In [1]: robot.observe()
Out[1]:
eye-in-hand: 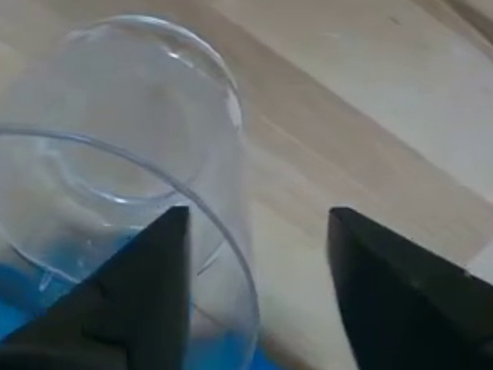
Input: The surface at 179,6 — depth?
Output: 14.6 centimetres
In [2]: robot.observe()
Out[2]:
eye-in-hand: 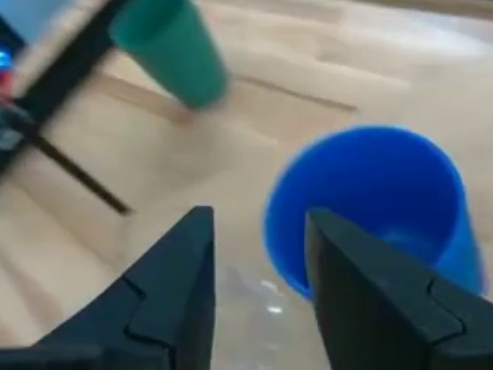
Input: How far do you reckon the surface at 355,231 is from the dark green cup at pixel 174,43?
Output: 39.0 centimetres
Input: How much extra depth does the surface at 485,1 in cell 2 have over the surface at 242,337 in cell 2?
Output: 10.9 centimetres
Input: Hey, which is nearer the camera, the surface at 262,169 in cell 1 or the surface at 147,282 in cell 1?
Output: the surface at 147,282 in cell 1
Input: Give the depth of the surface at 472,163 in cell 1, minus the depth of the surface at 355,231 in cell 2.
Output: 7.4 centimetres
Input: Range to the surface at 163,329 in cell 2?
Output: 6.2 centimetres
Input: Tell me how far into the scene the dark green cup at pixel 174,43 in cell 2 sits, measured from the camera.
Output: 45.4 centimetres
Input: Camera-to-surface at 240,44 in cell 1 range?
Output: 15.2 centimetres
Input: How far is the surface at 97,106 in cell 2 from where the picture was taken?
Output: 61.4 centimetres
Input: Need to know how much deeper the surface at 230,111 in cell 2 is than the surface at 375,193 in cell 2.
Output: 23.0 centimetres
